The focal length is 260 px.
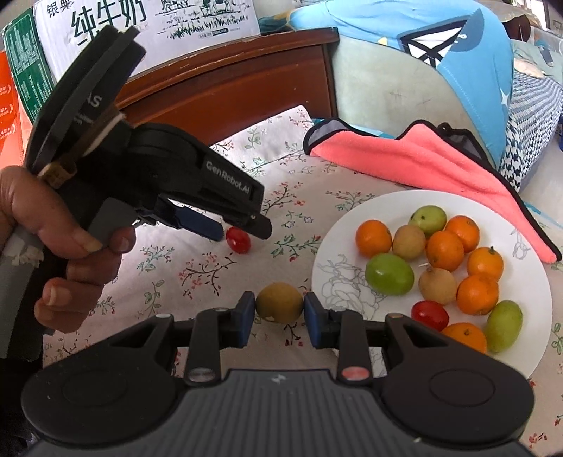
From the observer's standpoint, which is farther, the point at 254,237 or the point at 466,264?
the point at 254,237

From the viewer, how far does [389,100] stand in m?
0.343

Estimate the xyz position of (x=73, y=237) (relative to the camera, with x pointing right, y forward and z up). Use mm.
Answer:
(-91, 91, 0)

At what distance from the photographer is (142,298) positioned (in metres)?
0.222

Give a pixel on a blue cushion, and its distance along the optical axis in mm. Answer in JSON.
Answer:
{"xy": [468, 70], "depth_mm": 200}

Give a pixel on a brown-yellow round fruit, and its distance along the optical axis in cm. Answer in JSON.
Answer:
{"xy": [279, 303], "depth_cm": 12.9}

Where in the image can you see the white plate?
(352, 225)

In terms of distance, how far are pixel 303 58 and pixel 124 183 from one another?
1.247 feet

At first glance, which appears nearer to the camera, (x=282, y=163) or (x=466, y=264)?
(x=466, y=264)

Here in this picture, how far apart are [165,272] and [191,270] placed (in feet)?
0.100

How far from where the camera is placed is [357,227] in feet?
0.713

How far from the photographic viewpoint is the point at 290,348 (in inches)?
6.41

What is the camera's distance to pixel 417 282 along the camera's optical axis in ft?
0.565

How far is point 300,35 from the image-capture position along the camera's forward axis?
1.040 ft

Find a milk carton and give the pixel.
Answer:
(140, 21)

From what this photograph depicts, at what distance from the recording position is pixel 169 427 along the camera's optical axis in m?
0.037

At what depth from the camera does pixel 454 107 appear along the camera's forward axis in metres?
0.249

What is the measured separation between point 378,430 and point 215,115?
1.285ft

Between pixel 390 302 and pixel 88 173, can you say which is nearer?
pixel 88 173

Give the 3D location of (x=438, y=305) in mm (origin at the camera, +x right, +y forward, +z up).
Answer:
(101, 139, -43)

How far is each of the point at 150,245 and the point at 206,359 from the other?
251mm
